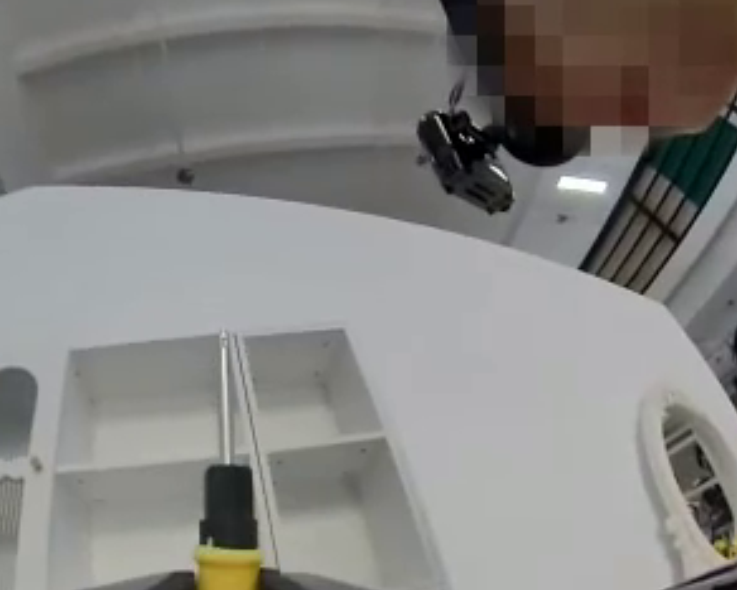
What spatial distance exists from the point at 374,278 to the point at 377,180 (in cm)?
422.0

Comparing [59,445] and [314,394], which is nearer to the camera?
[59,445]

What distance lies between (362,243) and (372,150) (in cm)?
387.0

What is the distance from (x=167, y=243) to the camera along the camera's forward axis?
146.5 centimetres

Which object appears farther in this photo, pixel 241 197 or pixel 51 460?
pixel 241 197

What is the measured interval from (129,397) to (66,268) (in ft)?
2.752

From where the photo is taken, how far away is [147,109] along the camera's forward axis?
12.411 ft

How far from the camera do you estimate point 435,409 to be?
113.1 cm

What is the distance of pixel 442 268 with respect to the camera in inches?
65.28

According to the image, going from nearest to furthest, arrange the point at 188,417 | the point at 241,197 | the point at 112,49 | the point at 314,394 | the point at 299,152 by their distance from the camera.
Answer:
the point at 188,417 < the point at 314,394 < the point at 241,197 < the point at 112,49 < the point at 299,152

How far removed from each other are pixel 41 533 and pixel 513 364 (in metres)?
1.410

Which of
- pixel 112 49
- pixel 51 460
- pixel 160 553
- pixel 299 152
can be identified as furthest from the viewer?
pixel 299 152

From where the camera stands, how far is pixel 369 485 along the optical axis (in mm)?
820

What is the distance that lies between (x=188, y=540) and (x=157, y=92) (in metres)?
4.608

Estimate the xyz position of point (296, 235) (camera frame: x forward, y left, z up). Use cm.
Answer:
(163.6, 29.2, 25.6)

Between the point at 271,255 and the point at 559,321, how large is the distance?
1.163m

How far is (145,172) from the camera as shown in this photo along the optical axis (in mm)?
4077

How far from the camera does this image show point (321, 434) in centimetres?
97.4

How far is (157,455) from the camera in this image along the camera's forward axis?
78.4 centimetres

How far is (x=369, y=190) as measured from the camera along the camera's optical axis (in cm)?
551.4

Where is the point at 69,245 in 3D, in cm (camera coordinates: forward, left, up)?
(137.2, 128.4, 29.6)

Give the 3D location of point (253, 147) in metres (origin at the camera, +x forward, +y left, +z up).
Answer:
(4.540, 1.277, 1.842)

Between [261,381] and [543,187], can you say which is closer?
[261,381]
